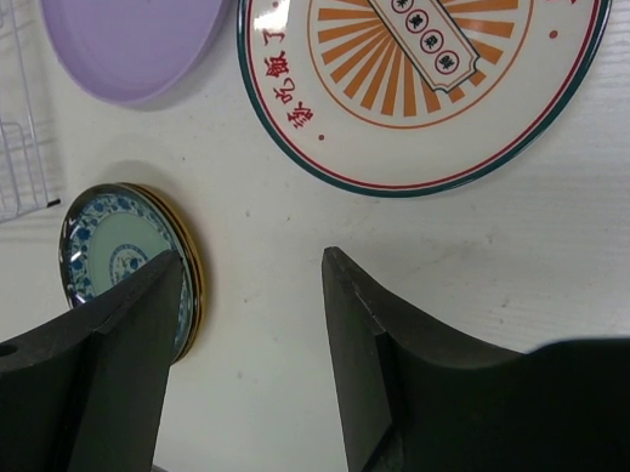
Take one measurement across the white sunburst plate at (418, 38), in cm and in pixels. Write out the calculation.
Real span ~ 17.4 cm
Edge pixels: (239, 49), (596, 49)
Apparent span = 596 - 239 = 357 px
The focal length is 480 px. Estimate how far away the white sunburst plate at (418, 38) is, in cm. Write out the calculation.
Depth = focal length * real span / apparent span = 480 * 17.4 / 357 = 23.4 cm
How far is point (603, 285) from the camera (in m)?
0.218
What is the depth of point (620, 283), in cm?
21.4
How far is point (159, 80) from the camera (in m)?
0.350
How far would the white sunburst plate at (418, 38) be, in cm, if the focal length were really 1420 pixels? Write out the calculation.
Depth = focal length * real span / apparent span = 1420 * 17.4 / 357 = 69.2 cm
